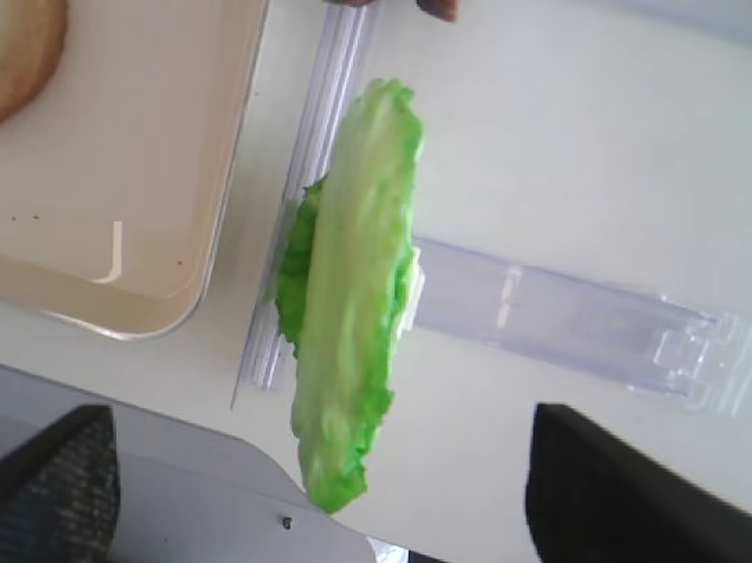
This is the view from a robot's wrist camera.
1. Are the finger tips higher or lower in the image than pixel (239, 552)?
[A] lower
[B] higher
B
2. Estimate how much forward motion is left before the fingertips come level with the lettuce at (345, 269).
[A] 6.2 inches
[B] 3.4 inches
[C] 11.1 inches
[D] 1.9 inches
D
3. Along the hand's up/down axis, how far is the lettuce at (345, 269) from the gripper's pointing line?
up: 0.7 inches
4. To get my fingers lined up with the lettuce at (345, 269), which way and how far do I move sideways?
right: 0.2 inches
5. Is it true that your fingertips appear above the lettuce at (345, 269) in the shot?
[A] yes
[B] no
B
